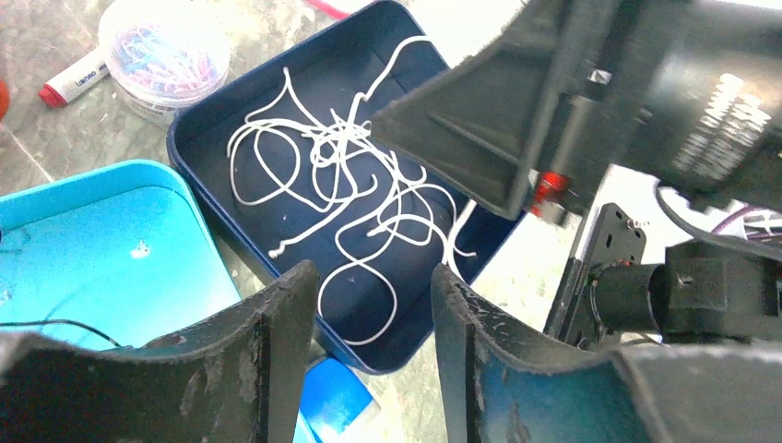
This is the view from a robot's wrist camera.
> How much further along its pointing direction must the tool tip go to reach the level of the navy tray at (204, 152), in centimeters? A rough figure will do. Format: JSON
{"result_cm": 11}
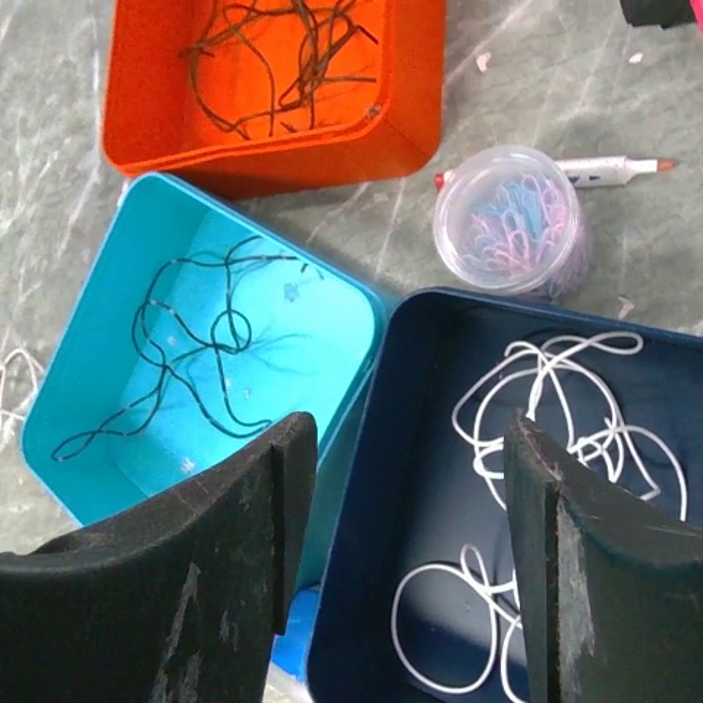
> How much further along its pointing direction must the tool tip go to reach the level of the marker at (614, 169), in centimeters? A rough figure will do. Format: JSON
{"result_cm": 16}
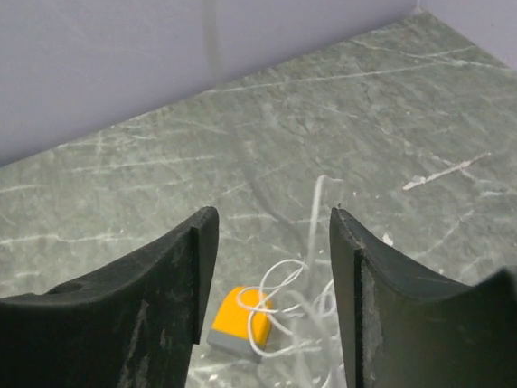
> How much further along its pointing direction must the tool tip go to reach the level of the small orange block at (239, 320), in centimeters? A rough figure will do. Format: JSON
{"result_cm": 3}
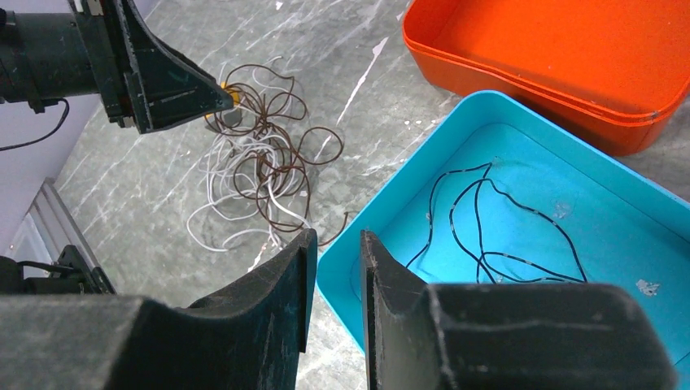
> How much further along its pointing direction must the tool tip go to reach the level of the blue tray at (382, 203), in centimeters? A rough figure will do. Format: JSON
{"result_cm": 8}
